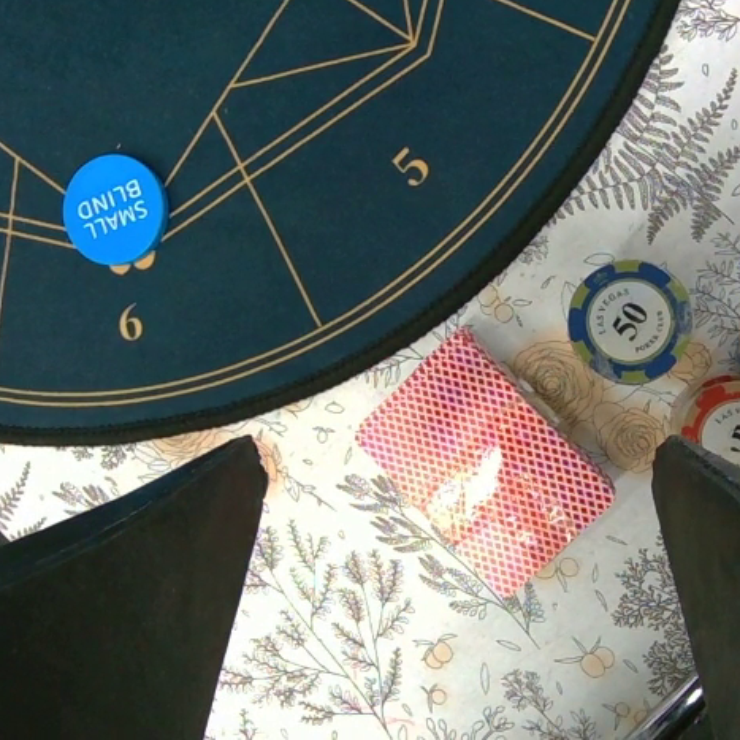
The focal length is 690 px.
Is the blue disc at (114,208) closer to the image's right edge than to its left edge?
no
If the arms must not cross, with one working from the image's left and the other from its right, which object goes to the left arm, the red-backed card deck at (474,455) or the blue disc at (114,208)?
the blue disc
